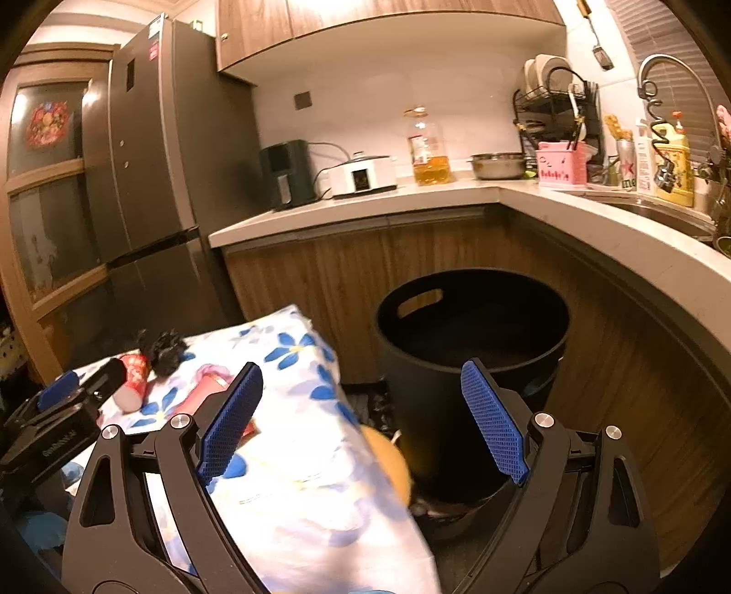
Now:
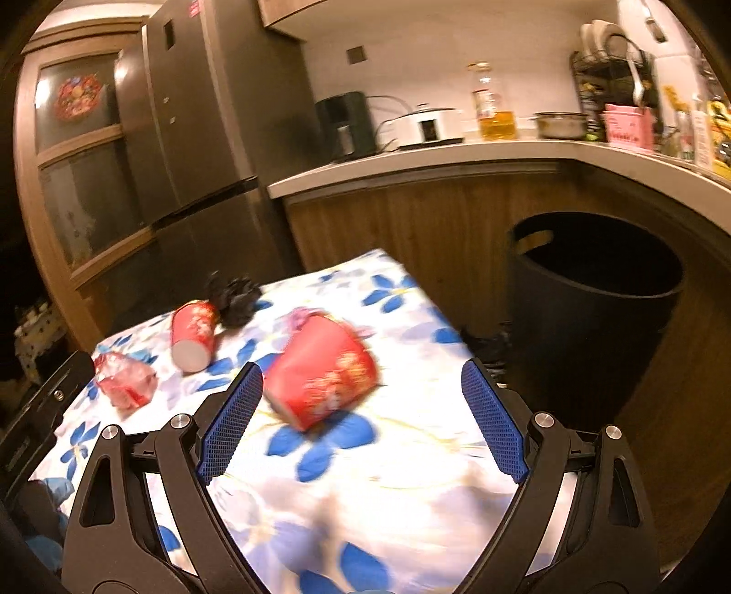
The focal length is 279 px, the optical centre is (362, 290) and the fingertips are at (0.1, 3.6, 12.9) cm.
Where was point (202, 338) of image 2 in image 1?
[135, 385]
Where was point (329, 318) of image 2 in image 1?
[217, 378]
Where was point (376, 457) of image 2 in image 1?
[245, 487]
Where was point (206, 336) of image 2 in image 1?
[138, 384]
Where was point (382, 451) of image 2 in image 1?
[250, 483]
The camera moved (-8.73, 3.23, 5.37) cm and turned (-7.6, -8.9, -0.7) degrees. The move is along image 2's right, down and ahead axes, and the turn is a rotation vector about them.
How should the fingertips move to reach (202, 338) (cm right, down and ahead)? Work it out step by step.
Same point in image 1: (135, 385)
Lens distortion: too large to triangulate
Depth by eye ≈ 29.1 cm
Right of the camera ≈ -19.1 cm
Down from the camera ≈ 5.7 cm
From the fingertips = (right, down, depth) - fingertips = (-19.1, 5.7, 29.1) - (0.1, 3.6, 12.9) = (-19.2, 2.1, 16.2) cm
Between the fingers? no
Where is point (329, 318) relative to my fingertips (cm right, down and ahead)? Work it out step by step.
Same point in image 1: (217, 378)
Lens distortion: too large to triangulate
Depth by eye ≈ 23.5 cm
Right of the camera = (x - centre x) · depth / focal length = (329 - 362) · 23.5 / 279 = -2.8 cm
Down from the camera = (y - centre y) · depth / focal length = (318 - 290) · 23.5 / 279 = 2.4 cm
From the fingertips = (right, down, depth) - fingertips = (-2.8, 2.4, 23.5) - (0.1, 3.6, 12.9) = (-2.9, -1.2, 10.6) cm
Between the fingers? no
